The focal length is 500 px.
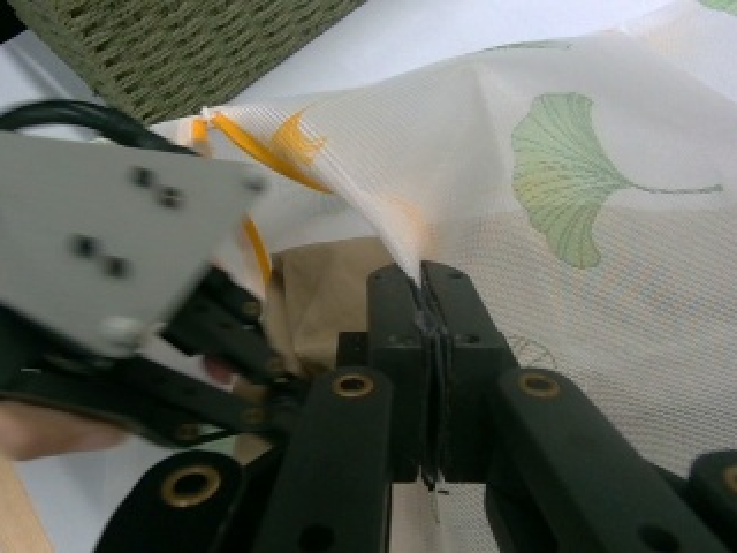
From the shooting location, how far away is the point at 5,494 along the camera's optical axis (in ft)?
0.821

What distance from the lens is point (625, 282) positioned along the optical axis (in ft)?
0.783

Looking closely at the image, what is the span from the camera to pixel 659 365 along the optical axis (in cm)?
22.3

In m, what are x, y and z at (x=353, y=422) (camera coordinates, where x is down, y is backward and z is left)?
(0.020, -0.067, 0.002)

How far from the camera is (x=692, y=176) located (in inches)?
10.33

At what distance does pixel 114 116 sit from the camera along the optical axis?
0.139 metres

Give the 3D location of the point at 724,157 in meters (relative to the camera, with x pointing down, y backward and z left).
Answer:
(-0.064, -0.266, -0.191)

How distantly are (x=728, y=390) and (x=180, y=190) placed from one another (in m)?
0.233

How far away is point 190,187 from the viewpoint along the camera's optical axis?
0.406ft

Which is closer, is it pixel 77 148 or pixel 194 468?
pixel 194 468

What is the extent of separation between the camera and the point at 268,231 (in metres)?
0.291

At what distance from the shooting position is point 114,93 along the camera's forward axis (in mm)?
324

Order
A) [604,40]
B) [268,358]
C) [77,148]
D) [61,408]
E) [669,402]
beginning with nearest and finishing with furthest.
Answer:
[77,148], [61,408], [268,358], [669,402], [604,40]

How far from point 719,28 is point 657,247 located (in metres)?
0.186

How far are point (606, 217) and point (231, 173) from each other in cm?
19.7

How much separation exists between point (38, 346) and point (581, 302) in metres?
0.217

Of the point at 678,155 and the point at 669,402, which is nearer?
the point at 669,402
